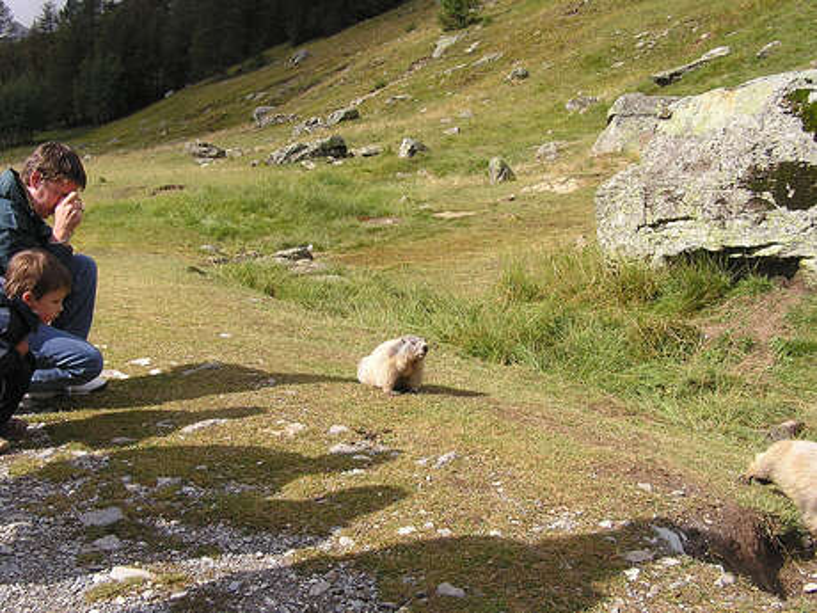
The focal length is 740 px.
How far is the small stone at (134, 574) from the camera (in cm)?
349.3
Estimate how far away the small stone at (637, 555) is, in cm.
394.7
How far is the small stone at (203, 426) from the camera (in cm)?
549.2
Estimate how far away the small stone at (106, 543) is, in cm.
380.9
